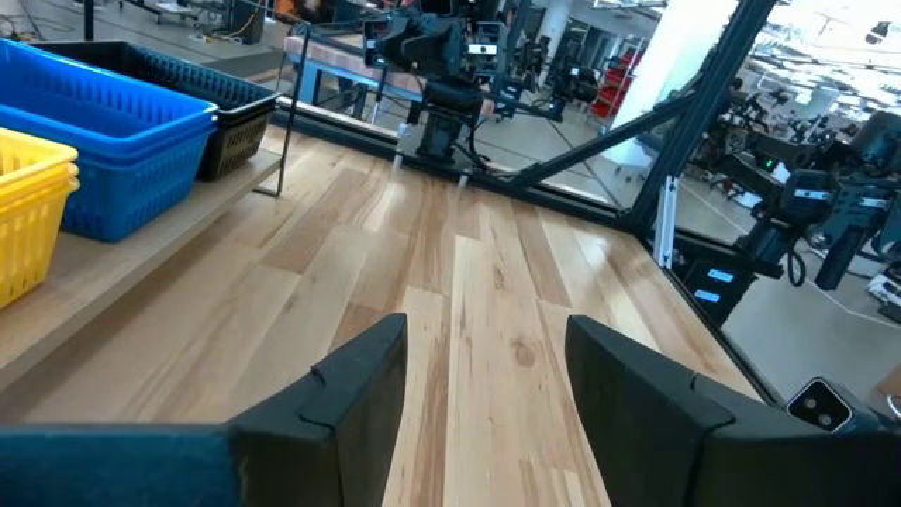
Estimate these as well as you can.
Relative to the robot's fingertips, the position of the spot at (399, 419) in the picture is lower.
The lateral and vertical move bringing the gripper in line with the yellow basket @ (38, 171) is 0.19m left and 0.02m up.
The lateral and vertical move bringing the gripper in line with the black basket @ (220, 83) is 0.23m left and 0.06m up.
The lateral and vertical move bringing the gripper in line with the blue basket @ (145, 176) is 0.19m left and 0.01m up.
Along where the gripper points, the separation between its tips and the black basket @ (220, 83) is 0.36m.
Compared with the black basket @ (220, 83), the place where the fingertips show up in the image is lower.
